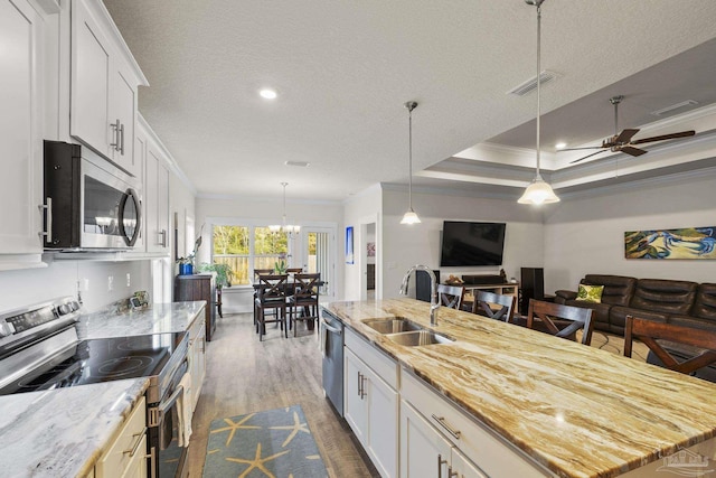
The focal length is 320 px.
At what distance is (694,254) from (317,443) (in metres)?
5.97

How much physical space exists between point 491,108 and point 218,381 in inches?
148

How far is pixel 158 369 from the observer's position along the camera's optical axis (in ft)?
4.56

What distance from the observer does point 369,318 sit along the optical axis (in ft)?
7.86

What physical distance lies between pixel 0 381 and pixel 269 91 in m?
2.11

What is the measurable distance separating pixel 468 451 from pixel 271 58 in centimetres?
223

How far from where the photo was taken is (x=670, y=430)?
913 mm

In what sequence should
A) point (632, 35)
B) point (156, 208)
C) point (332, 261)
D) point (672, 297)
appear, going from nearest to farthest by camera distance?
point (632, 35), point (156, 208), point (672, 297), point (332, 261)

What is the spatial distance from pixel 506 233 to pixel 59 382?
6.77 metres

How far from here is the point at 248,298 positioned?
23.1ft

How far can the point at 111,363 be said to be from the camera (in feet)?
4.85

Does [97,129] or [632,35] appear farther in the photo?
[632,35]

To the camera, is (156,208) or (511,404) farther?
(156,208)

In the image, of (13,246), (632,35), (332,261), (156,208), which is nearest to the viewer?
(13,246)

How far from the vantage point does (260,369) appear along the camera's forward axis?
146 inches

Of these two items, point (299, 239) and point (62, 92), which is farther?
point (299, 239)

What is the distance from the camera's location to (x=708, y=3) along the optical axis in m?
1.51

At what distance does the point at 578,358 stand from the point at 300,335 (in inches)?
170

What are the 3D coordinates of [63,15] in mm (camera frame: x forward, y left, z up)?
(1178, 1096, 832)

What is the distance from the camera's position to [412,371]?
1.44 metres

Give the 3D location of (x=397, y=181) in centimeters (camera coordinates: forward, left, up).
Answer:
(542, -68, 98)

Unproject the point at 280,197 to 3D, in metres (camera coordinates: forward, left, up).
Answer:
(7.09, 1.74, 0.93)

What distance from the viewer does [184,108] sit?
2623mm
